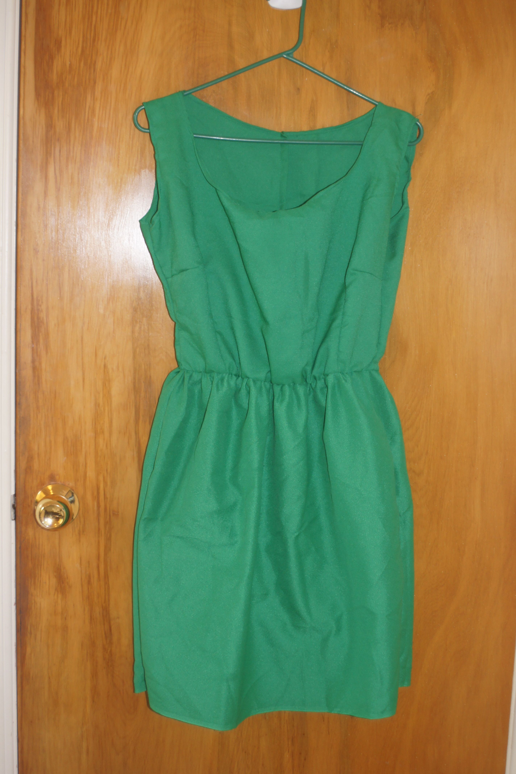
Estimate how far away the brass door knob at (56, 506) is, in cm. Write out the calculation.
Endpoints: (55, 483), (55, 529)
Actual size ≈ 6.7 cm
Apparent size = 529 - 483 = 46 px
Focal length ≈ 1120 px
Distance = focal length × actual size / apparent size = 1120 × 6.7 / 46 = 163.1 cm
